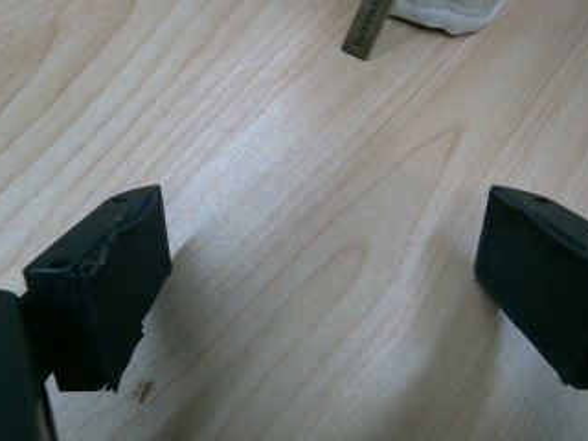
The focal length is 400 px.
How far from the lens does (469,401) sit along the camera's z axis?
90mm

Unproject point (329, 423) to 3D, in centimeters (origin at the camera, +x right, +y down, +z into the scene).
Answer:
(0.8, 4.5, 8.9)

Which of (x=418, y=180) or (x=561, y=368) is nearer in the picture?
(x=561, y=368)

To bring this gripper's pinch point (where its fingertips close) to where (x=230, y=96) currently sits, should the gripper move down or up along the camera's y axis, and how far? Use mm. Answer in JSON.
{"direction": "up", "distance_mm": 41}

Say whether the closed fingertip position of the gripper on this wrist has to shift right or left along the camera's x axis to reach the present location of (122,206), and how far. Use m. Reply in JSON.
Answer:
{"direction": "left", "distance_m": 0.045}

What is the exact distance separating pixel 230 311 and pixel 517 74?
0.387ft

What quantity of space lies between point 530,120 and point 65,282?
0.131 m

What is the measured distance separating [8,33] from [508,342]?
182 mm

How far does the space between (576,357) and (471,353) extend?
0.098 ft

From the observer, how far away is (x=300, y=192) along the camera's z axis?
11.2 cm

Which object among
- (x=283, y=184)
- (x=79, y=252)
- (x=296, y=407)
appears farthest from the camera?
(x=283, y=184)

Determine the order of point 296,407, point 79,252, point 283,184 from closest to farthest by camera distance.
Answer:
point 79,252 < point 296,407 < point 283,184

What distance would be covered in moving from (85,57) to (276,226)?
89 millimetres

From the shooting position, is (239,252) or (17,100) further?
(17,100)

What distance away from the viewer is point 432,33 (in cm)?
13.7

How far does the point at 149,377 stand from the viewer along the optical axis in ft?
0.304

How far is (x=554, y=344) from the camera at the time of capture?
0.072m

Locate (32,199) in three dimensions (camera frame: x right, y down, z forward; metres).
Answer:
(-0.073, -0.006, 0.112)

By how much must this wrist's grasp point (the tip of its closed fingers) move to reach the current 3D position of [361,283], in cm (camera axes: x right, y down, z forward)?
(0.7, 1.4, -1.0)

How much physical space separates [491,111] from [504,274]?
2.46 inches

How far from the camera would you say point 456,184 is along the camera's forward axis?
11.3 cm

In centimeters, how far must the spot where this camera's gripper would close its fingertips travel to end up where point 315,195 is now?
1.0

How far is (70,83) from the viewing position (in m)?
0.128

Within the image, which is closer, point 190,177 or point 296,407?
point 296,407

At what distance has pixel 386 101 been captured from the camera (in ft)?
0.410

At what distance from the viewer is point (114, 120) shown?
12.2 cm

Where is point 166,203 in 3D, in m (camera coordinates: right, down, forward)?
(-0.036, -0.005, 0.111)
